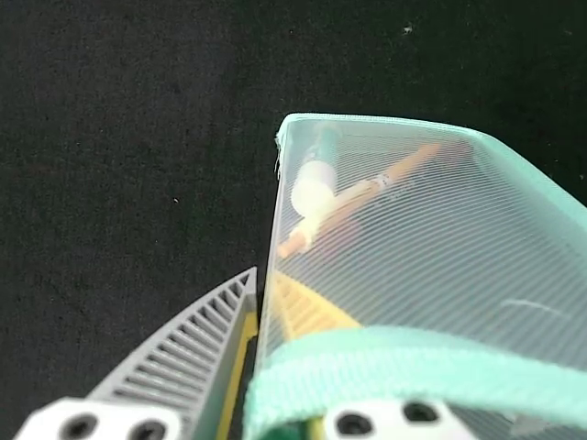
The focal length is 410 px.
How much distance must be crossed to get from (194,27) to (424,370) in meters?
0.250

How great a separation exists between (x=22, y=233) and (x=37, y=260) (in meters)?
0.020

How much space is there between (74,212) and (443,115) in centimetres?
23.2

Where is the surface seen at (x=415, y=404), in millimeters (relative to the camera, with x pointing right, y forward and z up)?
(21, 72, -32)

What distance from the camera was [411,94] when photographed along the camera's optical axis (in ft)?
0.799

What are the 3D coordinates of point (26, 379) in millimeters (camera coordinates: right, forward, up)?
(-168, 260, -101)

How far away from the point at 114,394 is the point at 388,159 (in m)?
0.162

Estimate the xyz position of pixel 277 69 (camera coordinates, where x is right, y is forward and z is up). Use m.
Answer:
(-0.010, 0.253, 0.091)

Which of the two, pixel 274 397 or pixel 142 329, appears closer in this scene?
pixel 274 397

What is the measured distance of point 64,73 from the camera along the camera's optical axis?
0.267 meters

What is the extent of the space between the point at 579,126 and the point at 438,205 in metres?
0.110

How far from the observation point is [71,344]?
258mm

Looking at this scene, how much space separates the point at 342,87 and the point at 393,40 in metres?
0.040

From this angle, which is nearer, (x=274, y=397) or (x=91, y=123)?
(x=274, y=397)

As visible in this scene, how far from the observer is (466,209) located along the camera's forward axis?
0.628ft

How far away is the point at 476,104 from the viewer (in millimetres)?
239

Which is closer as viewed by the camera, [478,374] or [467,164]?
[478,374]

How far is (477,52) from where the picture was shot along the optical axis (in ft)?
0.789

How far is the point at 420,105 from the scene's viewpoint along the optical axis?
0.243 meters

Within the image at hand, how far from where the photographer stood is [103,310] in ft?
0.844

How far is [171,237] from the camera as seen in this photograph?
10.04 inches
